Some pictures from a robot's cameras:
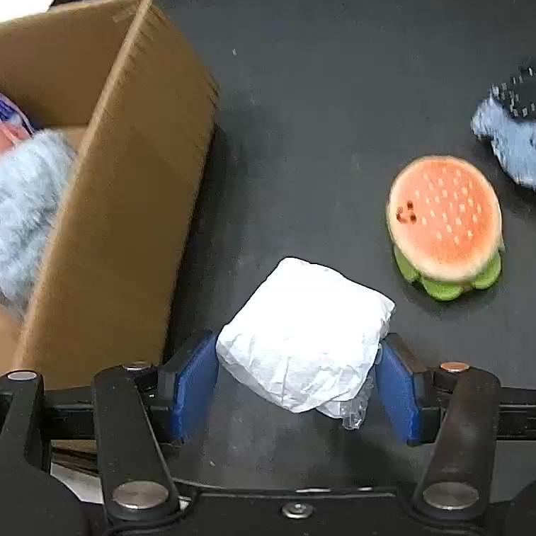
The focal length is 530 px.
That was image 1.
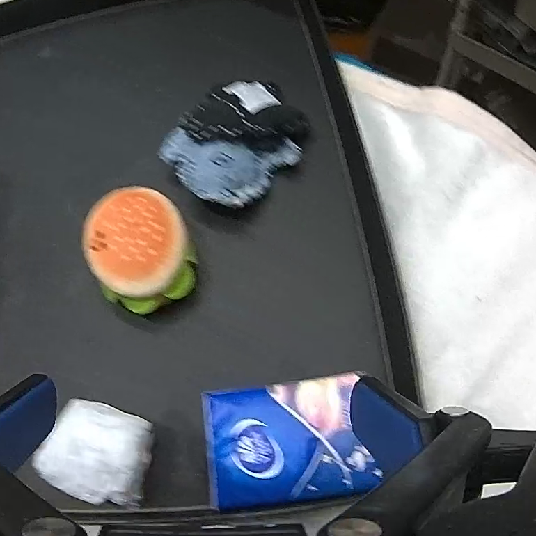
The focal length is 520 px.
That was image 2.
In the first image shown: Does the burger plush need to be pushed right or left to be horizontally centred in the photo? Left
